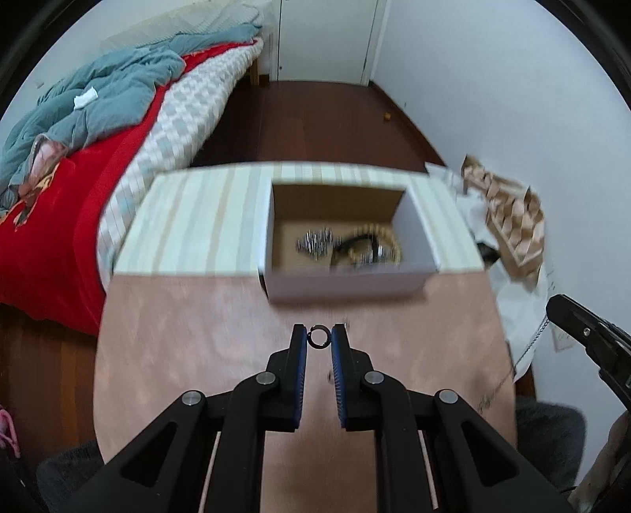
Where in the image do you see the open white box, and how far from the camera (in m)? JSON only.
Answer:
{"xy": [346, 282], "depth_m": 0.240}

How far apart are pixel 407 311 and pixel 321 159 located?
1.025 m

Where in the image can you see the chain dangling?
[532,343]

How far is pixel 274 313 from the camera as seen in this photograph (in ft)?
0.864

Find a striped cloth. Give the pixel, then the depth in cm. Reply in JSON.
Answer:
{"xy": [197, 221], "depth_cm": 31.4}

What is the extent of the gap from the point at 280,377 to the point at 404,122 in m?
1.835

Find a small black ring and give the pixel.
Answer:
[319,338]

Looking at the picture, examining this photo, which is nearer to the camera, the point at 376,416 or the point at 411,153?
the point at 376,416

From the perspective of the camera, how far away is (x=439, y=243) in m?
0.339

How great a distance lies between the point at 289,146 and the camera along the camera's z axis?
3.754 feet

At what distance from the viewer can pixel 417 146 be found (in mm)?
1310

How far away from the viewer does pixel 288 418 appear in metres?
0.066

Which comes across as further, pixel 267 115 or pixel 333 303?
pixel 267 115

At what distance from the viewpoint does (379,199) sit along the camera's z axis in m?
0.302

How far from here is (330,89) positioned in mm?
1677

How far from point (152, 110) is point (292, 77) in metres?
1.891

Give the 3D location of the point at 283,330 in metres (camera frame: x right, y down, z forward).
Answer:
(-0.036, 0.067, 0.255)

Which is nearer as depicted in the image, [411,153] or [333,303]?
[333,303]

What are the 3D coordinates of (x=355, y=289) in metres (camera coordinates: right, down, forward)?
(0.040, 0.023, 0.256)

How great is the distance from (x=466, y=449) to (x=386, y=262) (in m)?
0.276

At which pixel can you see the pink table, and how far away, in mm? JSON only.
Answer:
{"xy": [189, 347], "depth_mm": 232}
